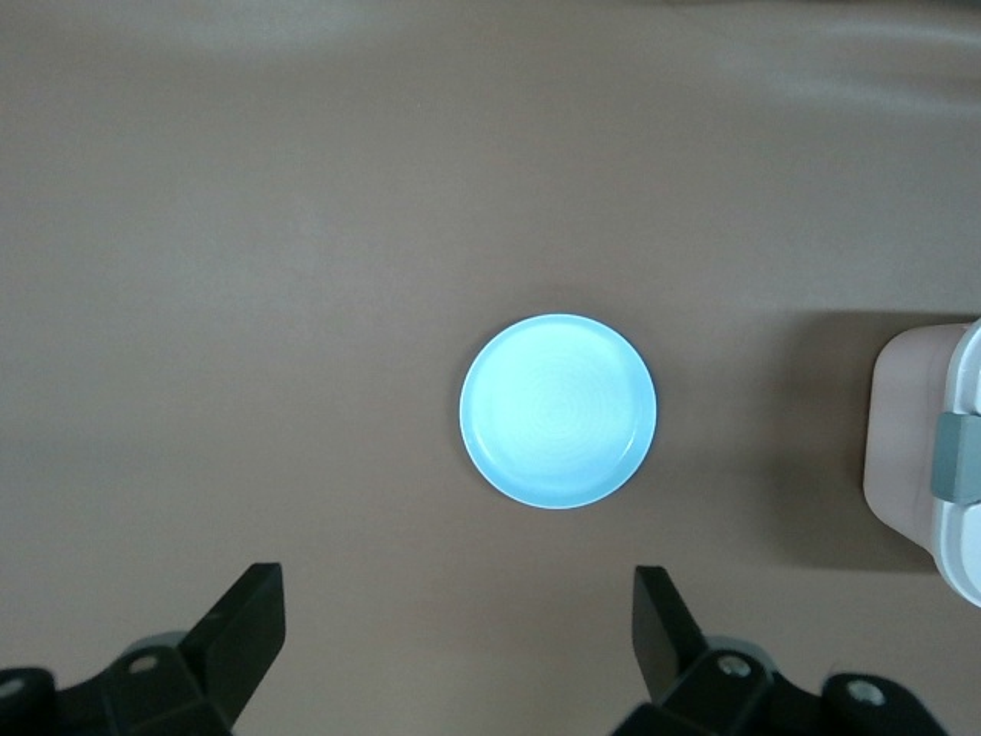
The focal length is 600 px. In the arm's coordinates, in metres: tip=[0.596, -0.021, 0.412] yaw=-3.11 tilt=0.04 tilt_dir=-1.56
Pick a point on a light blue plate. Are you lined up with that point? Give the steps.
Light blue plate: at (557, 399)
Going straight down, the gripper lands at: (485, 418)
Gap right in the image ≈ 0.070 m
Gap up in the image ≈ 0.017 m
Image right, in the arm's axes = (cos(yaw), sin(yaw)) = (cos(-3.11), sin(-3.11)) = (-1.000, -0.032)
Image up, in the arm's axes = (-sin(yaw), cos(yaw)) = (0.032, -1.000)
Move = gap right · image right + gap up · image up = 0.070 · (-1.000, -0.032) + 0.017 · (0.032, -1.000) = (-0.069, -0.019) m
Target = tip + move = (0.596, -0.021) + (-0.069, -0.019) = (0.527, -0.040) m
Distance to move = √((-0.069)² + (-0.019)²) = 0.072 m
Lined up (within 0.02 m)? 0.072 ≥ 0.02, so no
